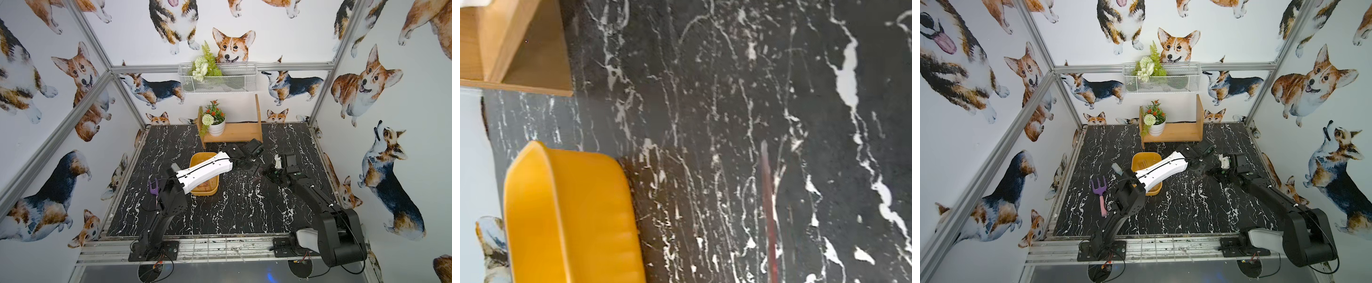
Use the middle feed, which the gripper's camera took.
Q1. distance from camera to the yellow storage box @ (x=581, y=280)?
A1. 0.298 metres

Q2. What depth does the camera see the surface at (x=790, y=97) at?
A2. 0.202 metres

Q3. Estimate how far from the lens the surface at (x=689, y=150) is.
A3. 0.282 metres

Q4. depth of the surface at (x=704, y=80)
A4. 0.267 metres

Q5. distance from camera to the surface at (x=591, y=184)?
A5. 0.335 metres

Q6. What's the distance to the surface at (x=581, y=174) from the camera position?
A6. 0.336 metres

Q7. From this vantage point, how far off is the surface at (x=542, y=273)?
A7. 0.443 metres

Q8. What's the depth of the surface at (x=766, y=52) in this frame?
A8. 0.218 metres

